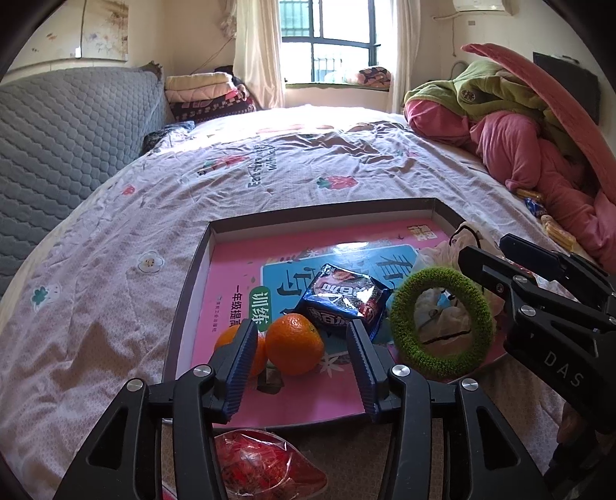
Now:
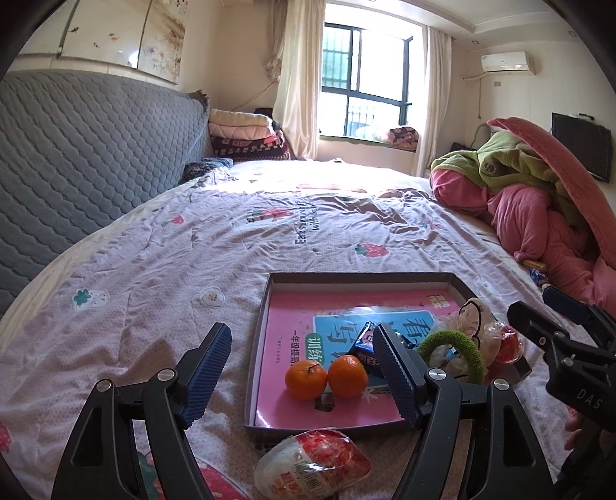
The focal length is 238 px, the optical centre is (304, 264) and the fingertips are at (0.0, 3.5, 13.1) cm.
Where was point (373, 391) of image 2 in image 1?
[336, 361]
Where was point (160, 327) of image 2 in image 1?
[100, 308]
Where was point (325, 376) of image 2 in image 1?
[263, 345]
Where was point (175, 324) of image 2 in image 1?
[108, 301]
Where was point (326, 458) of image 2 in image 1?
[242, 479]
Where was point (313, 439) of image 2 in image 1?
[228, 448]
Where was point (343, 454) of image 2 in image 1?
[271, 471]
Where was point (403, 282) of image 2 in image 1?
[376, 213]
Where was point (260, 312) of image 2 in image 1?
[188, 270]
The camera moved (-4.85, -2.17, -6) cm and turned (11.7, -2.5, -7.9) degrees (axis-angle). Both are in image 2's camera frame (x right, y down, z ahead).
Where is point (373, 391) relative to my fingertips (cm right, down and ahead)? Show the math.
Same point in image 1: (336, 361)
Lens distortion: too large to triangulate
Depth ~ 19.8 cm
Right of the camera ~ 6.6 cm
Down from the camera ~ 12.3 cm
From the fingertips = (right, down, depth) - fingertips = (6.6, 12.3, 19.8) - (0.0, 3.5, 13.1) = (6.6, 8.8, 6.7) cm
Between the fingers? no
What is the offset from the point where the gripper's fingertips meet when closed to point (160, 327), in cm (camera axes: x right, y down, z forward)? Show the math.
Same point in image 1: (100, 308)
Lens distortion: too large to triangulate
Depth ~ 23.8 cm
Right of the camera ~ -17.0 cm
Down from the camera ~ 7.5 cm
From the fingertips = (right, down, depth) - fingertips = (-17.0, 7.5, 23.8) - (0.0, 3.5, 13.1) = (-17.0, 4.0, 10.7) cm
Between the fingers? no
